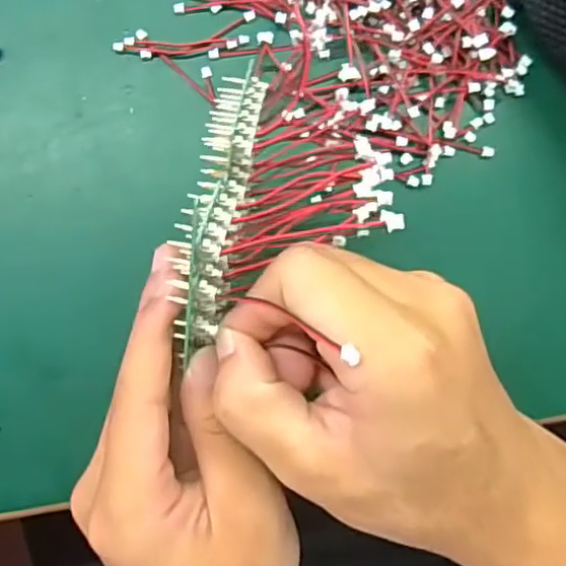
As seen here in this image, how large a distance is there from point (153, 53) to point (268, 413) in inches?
7.14

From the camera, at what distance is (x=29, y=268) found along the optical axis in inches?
11.06

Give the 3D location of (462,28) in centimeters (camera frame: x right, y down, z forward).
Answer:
(7.9, -11.5, 29.8)

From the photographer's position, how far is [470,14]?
0.30 metres

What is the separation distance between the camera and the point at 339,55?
30.1cm

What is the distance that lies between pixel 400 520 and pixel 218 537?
0.06m

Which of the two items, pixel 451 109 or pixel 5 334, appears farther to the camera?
pixel 451 109

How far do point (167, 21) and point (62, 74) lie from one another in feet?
0.18

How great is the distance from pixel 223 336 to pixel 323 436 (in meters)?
0.04

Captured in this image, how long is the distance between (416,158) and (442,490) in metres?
0.16

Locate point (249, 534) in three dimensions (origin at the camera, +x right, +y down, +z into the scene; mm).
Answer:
(-12, 79, 215)

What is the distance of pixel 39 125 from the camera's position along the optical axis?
285mm

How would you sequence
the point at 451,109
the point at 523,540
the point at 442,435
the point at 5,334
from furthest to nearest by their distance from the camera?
the point at 451,109
the point at 5,334
the point at 523,540
the point at 442,435

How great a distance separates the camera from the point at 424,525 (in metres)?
0.20

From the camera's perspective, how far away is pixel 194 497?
0.22m

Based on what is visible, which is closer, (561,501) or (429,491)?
(429,491)

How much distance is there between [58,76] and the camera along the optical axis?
288mm

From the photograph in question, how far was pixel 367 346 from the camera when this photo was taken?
180mm

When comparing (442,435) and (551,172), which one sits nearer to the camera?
(442,435)

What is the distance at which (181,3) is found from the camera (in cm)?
29.3

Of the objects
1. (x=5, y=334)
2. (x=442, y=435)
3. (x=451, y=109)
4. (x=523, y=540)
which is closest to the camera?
(x=442, y=435)

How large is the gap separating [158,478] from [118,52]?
0.633 ft

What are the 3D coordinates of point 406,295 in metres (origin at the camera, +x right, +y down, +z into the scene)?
(0.034, 0.003, 0.195)
